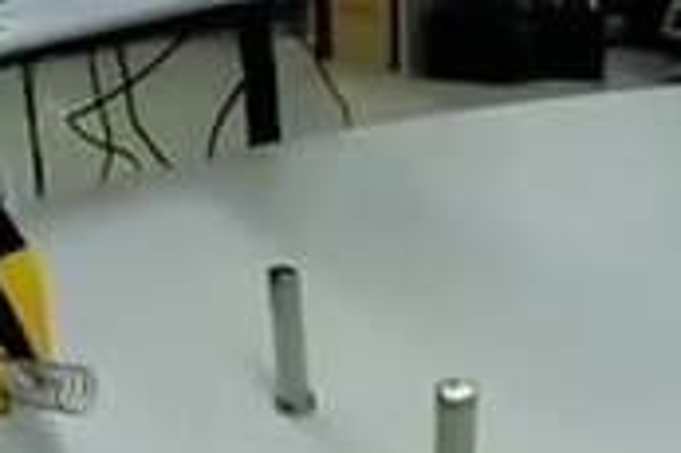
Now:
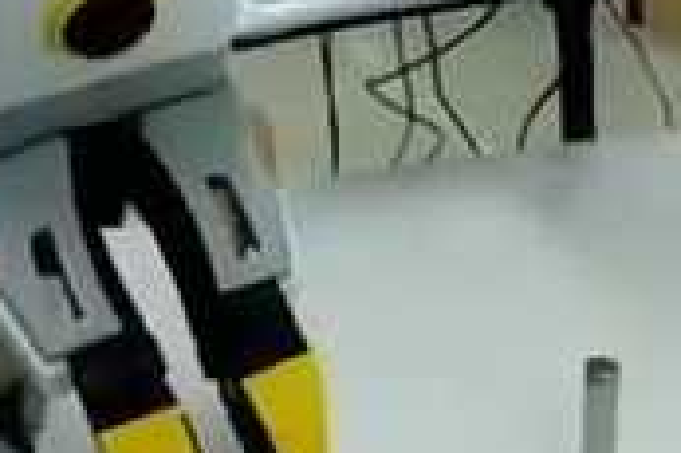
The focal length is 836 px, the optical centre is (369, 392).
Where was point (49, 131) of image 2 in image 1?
out of view
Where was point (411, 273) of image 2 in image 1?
[121, 259]
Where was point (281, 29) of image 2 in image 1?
out of view
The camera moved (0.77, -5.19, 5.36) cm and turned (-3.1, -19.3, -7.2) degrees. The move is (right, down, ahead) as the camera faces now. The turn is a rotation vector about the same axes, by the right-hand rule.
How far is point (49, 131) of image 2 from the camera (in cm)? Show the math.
Same point in image 1: out of view, so can't triangulate
Estimated depth ≈ 19.7 cm
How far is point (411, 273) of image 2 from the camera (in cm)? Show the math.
Same point in image 1: (121, 259)
Lens distortion: too large to triangulate
Estimated depth ≈ 45.0 cm
